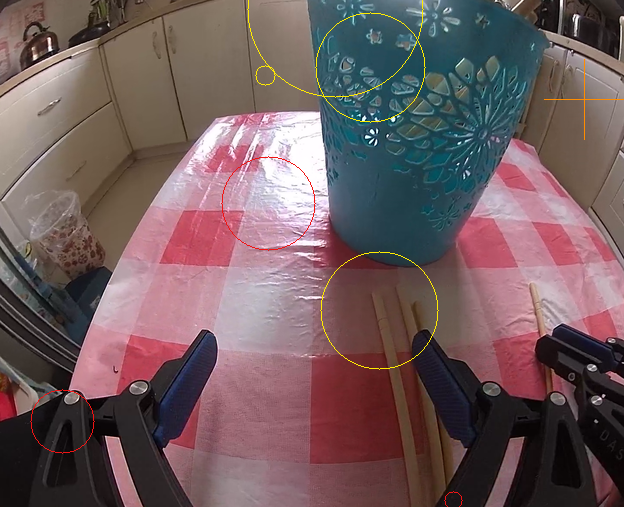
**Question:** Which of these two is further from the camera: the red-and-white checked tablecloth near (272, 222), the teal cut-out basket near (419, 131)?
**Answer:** the red-and-white checked tablecloth

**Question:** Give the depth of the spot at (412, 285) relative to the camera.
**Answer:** 15.8 cm

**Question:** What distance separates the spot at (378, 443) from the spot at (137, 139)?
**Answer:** 154.7 cm

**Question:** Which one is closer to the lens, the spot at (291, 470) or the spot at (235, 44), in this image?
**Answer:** the spot at (291, 470)

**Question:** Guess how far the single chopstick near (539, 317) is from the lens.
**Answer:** 13.4 cm

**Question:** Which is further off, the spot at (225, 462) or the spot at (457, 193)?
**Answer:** the spot at (457, 193)

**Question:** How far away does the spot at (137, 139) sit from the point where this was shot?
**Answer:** 109.7 cm

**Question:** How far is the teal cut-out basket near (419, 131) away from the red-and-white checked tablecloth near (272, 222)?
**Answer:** 12.7 cm

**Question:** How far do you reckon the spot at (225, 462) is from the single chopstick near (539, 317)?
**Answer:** 21.3 cm

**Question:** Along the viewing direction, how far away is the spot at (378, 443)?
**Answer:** 9.7 cm

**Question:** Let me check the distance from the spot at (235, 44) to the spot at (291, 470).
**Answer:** 120.5 cm

